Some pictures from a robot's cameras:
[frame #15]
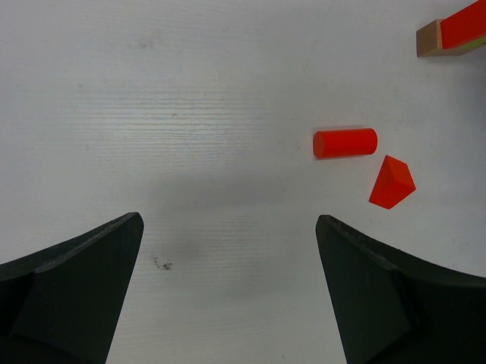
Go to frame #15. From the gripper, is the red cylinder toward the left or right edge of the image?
right
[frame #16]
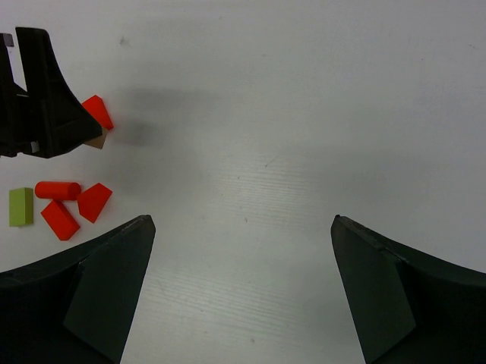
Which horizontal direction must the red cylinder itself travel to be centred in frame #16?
right
